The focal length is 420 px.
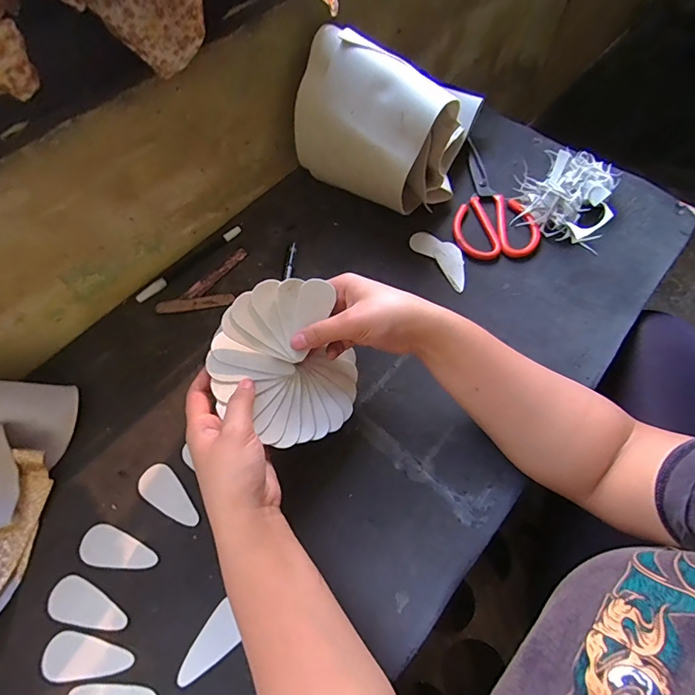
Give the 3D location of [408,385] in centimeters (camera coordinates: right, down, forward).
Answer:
(6.3, 3.9, 43.1)

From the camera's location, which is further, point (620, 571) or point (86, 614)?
point (86, 614)

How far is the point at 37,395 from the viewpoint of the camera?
0.397 m

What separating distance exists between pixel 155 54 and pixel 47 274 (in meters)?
0.224

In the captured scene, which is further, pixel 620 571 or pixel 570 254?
pixel 570 254

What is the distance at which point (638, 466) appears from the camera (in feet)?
1.047

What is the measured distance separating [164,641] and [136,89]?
464 millimetres

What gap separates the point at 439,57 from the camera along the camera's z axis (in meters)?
0.627

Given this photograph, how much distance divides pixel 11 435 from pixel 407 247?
0.449 meters

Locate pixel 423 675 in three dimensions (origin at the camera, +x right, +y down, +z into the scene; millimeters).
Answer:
(89, 380, 484)

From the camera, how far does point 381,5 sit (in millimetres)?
529

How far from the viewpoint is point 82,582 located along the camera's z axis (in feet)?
1.168

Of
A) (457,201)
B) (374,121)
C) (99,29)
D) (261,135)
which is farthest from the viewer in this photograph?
(457,201)

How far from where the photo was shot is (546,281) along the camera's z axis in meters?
0.484

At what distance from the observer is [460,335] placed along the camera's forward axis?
0.341 metres

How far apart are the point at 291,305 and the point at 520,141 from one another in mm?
464

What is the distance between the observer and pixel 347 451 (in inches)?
15.80

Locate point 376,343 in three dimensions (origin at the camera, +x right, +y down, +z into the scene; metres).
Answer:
(0.024, -0.003, 0.343)

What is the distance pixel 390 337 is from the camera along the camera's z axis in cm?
34.0

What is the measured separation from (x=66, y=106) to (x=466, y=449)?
1.480ft

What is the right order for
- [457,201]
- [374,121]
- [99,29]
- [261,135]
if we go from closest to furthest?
[99,29], [374,121], [261,135], [457,201]

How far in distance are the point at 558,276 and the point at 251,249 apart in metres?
0.367

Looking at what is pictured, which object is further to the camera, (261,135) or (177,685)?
(261,135)
